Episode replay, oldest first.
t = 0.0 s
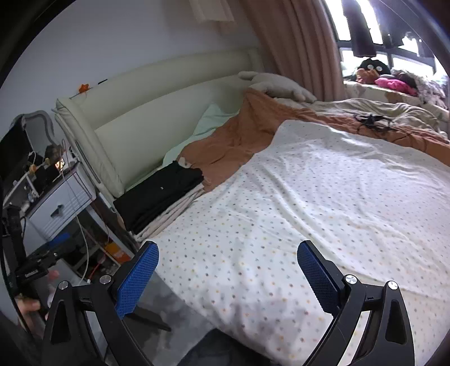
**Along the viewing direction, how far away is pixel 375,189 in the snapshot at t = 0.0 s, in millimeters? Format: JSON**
{"answer_mm": 352}

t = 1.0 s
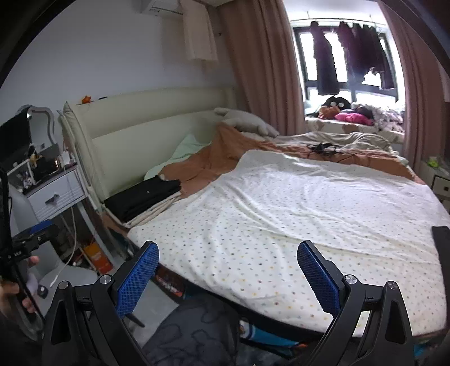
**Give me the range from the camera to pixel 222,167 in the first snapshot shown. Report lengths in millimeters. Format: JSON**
{"answer_mm": 701}

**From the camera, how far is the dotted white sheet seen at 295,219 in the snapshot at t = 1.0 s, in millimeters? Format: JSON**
{"answer_mm": 492}

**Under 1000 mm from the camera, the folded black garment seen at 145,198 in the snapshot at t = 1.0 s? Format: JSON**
{"answer": true}

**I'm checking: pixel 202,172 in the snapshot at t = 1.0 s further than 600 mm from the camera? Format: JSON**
{"answer": true}

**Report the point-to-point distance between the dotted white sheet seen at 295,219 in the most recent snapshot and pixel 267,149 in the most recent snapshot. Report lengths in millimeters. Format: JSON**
{"answer_mm": 686}

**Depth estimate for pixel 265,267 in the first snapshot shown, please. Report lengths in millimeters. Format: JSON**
{"answer_mm": 317}

